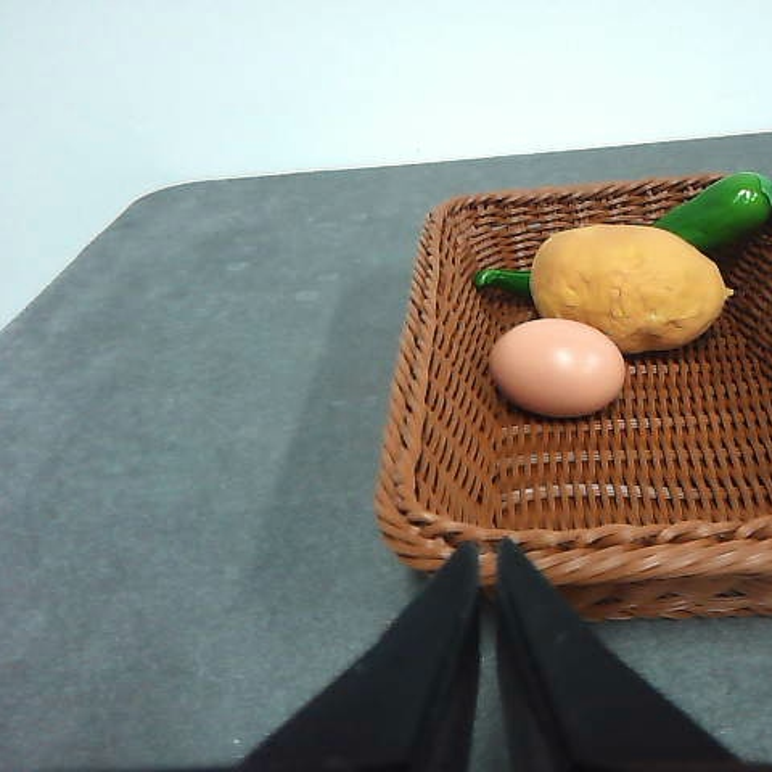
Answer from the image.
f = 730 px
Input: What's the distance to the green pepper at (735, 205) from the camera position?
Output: 37.6cm
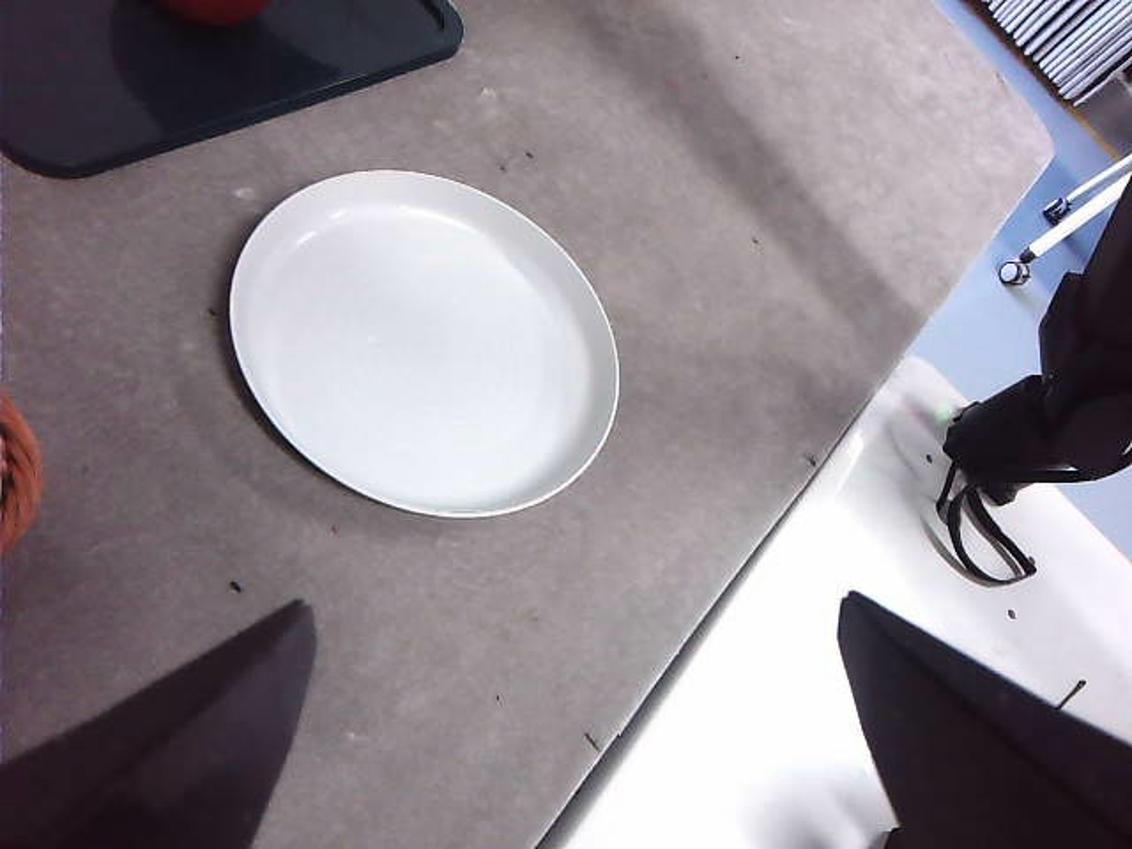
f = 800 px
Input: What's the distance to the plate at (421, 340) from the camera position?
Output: 39.3cm
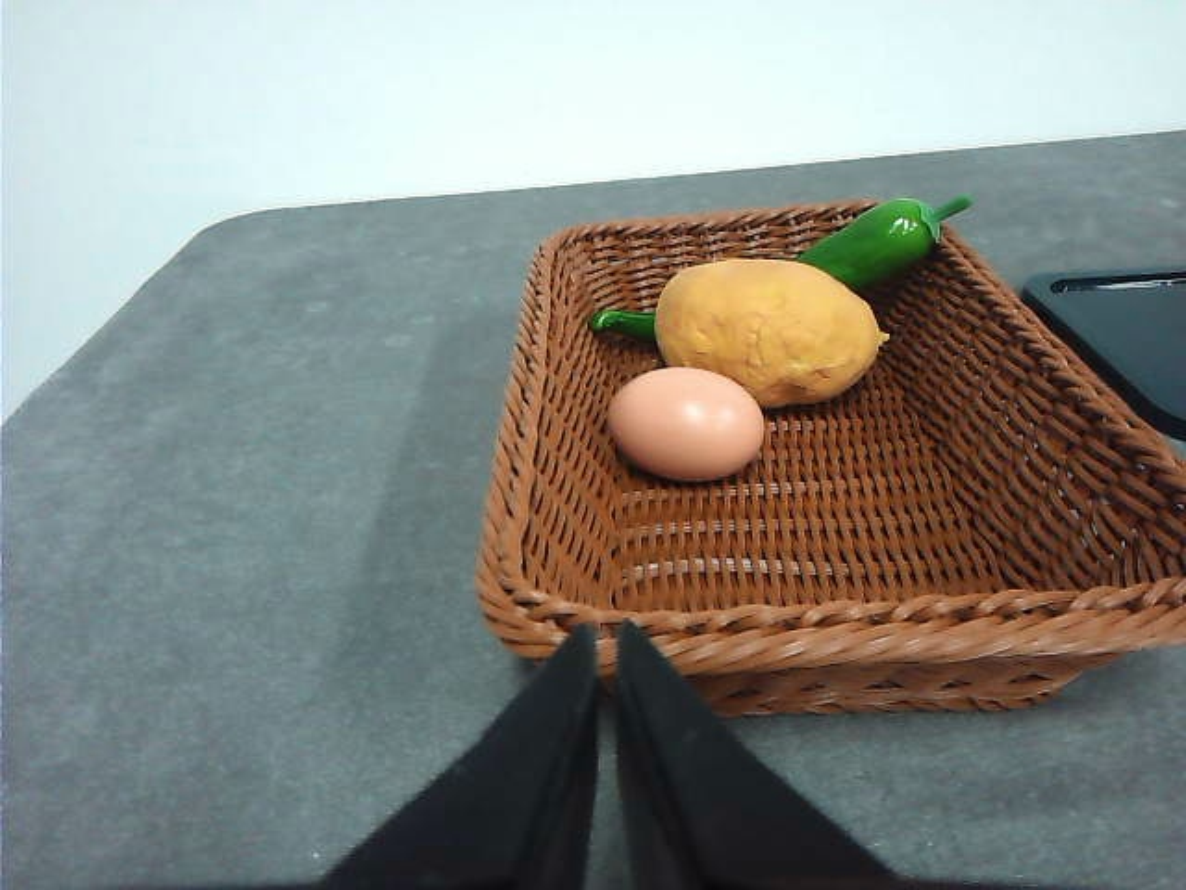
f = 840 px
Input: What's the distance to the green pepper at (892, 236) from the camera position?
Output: 37.6cm
